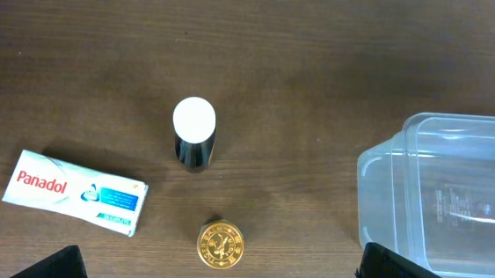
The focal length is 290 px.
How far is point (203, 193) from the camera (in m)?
0.301
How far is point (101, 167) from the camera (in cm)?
29.9
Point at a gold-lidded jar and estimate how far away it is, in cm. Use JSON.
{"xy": [220, 244], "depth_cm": 24.3}
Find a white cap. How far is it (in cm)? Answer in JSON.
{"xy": [195, 132], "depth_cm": 20.3}
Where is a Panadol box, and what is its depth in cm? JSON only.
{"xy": [75, 191], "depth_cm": 26.0}
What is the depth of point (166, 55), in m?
0.329
